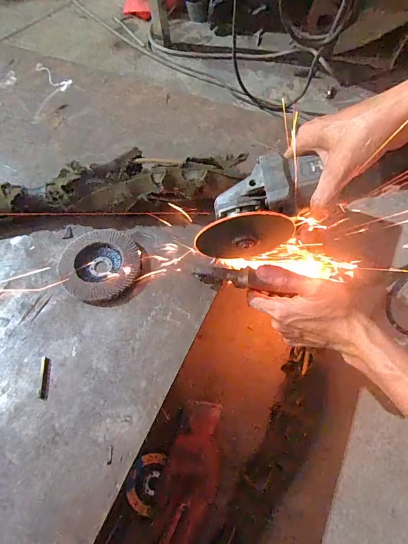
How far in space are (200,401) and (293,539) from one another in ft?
0.66

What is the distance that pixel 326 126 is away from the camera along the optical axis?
343mm

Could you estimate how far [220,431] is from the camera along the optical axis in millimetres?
513

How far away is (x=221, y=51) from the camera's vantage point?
3.104 feet

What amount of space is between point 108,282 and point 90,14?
39.01 inches

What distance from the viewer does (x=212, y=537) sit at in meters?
0.46

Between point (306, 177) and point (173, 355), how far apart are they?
0.758 ft

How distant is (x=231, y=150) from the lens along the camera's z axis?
0.54m

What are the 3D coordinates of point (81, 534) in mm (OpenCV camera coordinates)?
(-106, 227, 315)

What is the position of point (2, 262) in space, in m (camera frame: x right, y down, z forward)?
(-0.253, -0.012, 0.457)

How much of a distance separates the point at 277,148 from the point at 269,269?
0.23 m

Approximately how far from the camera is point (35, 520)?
0.32 m

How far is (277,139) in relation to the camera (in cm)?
54.4

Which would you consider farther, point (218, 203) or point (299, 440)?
point (299, 440)

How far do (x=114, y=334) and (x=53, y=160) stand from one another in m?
0.29

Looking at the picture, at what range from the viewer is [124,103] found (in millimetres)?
590

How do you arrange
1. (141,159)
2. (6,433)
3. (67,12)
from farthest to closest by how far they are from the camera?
(67,12)
(141,159)
(6,433)

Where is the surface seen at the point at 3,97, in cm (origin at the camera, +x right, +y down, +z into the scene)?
(-33.6, -29.3, 61.0)

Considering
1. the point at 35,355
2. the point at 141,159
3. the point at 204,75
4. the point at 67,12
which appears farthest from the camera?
the point at 67,12

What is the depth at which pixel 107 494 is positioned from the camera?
12.91 inches

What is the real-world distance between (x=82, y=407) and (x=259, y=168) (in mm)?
304

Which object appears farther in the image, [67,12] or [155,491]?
[67,12]

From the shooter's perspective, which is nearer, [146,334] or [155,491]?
[146,334]
